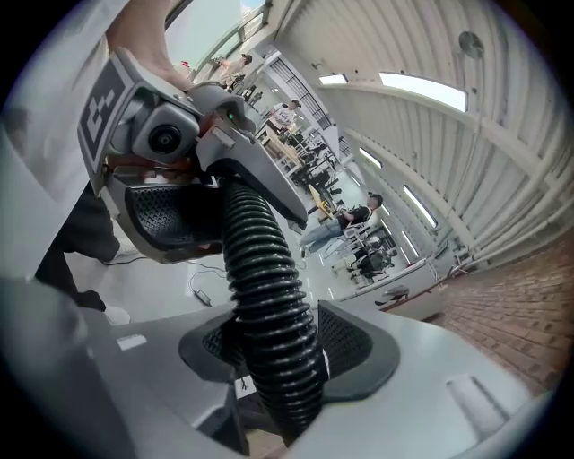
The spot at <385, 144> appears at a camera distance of 107.8 in.
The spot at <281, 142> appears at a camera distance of 98.1 in.
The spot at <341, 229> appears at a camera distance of 82.4 in.
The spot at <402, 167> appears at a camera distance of 97.1 in.
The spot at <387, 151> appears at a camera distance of 110.2 in.
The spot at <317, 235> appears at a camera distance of 88.4 in.
